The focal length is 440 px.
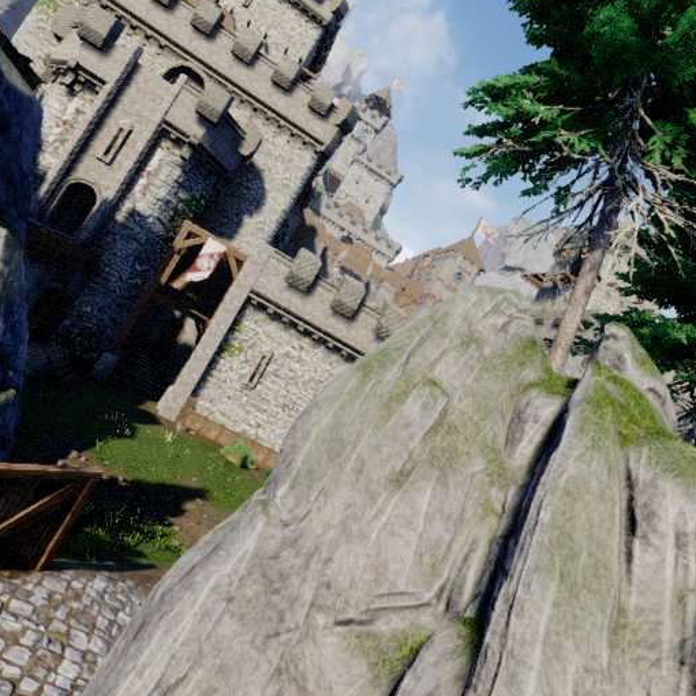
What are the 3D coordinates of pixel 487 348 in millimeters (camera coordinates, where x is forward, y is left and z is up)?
(5524, -1711, 21)

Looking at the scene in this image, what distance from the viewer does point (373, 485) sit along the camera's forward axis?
392 centimetres

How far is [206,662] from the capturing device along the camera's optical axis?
124 inches

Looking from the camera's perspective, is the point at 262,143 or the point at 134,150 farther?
the point at 262,143

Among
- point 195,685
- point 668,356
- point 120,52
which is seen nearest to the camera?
point 195,685

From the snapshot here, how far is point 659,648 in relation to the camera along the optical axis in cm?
258

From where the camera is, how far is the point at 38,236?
15331 millimetres

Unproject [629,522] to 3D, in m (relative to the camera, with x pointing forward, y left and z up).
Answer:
(3.07, -1.83, -1.12)

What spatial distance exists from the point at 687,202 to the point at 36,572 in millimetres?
15253

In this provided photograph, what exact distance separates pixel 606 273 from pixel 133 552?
188 feet

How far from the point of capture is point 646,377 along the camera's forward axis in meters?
4.45

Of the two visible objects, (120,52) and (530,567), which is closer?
(530,567)

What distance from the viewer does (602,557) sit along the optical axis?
287 cm

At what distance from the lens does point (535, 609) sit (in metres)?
2.59

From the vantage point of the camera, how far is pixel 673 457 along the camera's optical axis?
3311 mm

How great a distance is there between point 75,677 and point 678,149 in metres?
11.7

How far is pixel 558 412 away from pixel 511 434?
509 mm

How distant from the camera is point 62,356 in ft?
66.1

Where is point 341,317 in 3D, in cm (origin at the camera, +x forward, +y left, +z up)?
(2521, 42, 189)

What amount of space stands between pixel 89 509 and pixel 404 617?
12.0m

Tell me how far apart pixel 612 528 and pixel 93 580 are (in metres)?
9.22

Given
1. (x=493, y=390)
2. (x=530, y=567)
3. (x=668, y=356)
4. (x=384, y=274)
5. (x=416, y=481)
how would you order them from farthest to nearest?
(x=384, y=274)
(x=668, y=356)
(x=493, y=390)
(x=416, y=481)
(x=530, y=567)

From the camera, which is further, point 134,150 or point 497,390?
point 134,150
